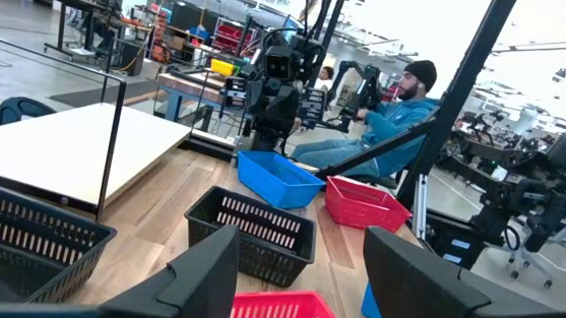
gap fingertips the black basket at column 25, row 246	0.331 m
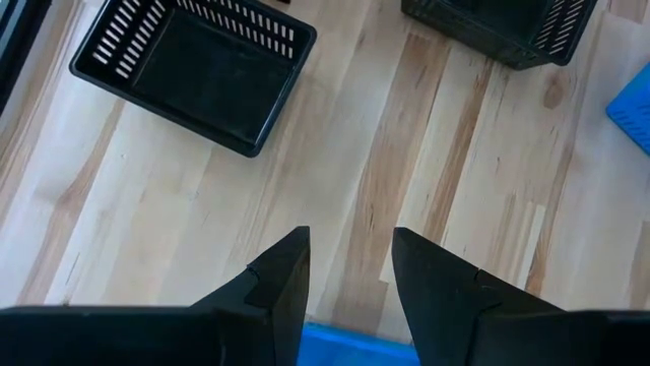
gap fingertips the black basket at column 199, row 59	0.270 m
